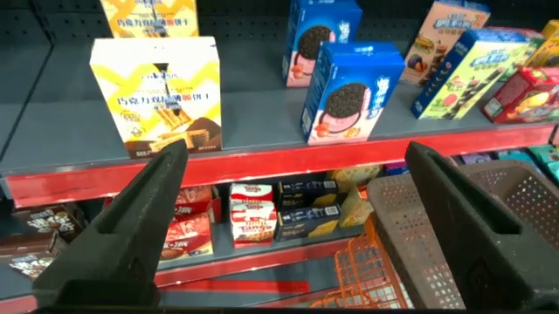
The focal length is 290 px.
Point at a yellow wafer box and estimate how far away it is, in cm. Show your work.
Location: (157, 92)
Endpoints: (104, 99), (220, 95)
Span in the image = √((220 − 104)² + (99 − 95)²) = 116 px
True span ≈ 11.1 cm
Depth = focal length × true span ÷ span in the image = 290 × 11.1 ÷ 116 = 27.8 cm
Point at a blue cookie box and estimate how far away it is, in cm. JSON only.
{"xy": [355, 87], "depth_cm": 33.5}
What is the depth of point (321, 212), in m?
0.701
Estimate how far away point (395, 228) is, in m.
0.412
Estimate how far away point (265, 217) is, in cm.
63.6
